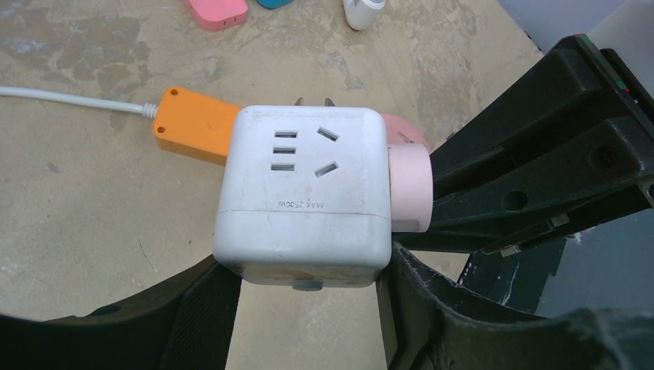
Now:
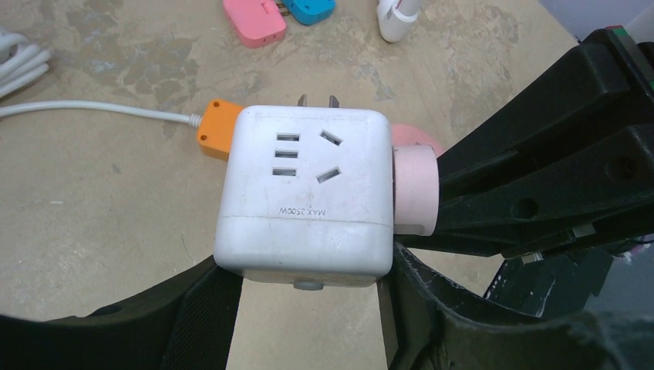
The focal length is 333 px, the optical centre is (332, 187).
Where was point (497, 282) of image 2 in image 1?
[468, 269]
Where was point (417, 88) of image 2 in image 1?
[385, 77]
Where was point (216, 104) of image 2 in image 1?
[174, 92]
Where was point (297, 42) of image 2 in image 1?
[260, 27]
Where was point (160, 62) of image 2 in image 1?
[103, 44]
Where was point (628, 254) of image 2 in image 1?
[578, 235]
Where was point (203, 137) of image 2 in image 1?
[161, 129]
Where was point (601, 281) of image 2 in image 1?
[558, 262]
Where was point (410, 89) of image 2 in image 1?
[378, 78]
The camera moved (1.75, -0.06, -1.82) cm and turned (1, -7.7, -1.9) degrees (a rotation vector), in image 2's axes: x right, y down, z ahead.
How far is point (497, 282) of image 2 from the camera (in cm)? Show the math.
In image 1: (468, 269)
Lens distortion: small
With the camera's turn undone = (468, 269) rotated by (-1, 7.7, 1.9) degrees = (521, 287)
Shift in x = 521 - 497 = 24 px
Pixels from centre = 521 - 332 = 189 px
Depth = (focal length * move right - pixels from centre * move ahead) / shift = (333 * 1.75 - 189 * (-1.82)) / 24 = (582.75 - (-343.98)) / 24 = 926.73 / 24 = 38.6 cm
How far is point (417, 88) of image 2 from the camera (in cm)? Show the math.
In image 1: (385, 77)
Lens distortion: small
With the camera's turn undone = (385, 77) rotated by (-1, 7.7, 1.9) degrees = (435, 83)
Shift in x = 435 - 417 = 18 px
Pixels from centre = 435 - 332 = 103 px
Depth = (focal length * move right - pixels from centre * move ahead) / shift = (333 * 1.75 - 103 * (-1.82)) / 18 = (582.75 - (-187.46)) / 18 = 770.21 / 18 = 42.8 cm
